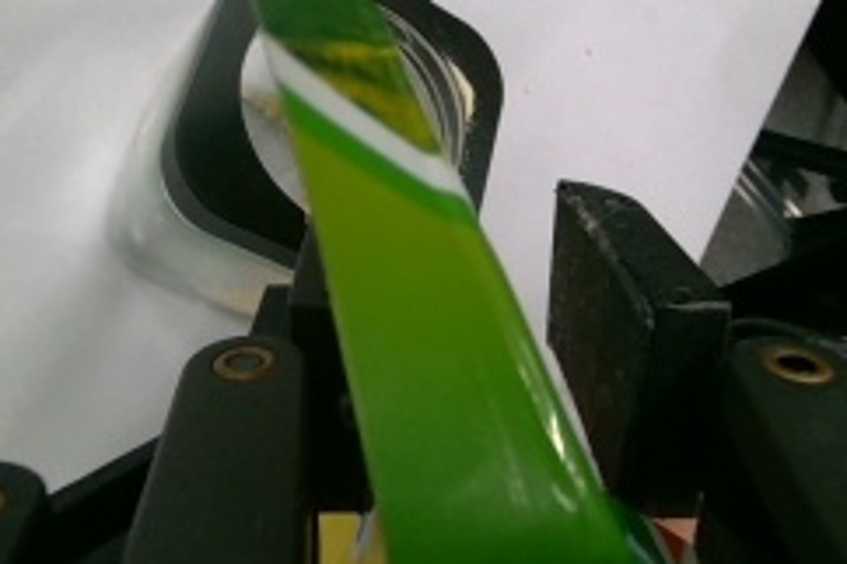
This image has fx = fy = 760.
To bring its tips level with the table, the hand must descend 0.137 metres.
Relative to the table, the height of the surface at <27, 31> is 0.000 metres.
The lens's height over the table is 0.227 metres.
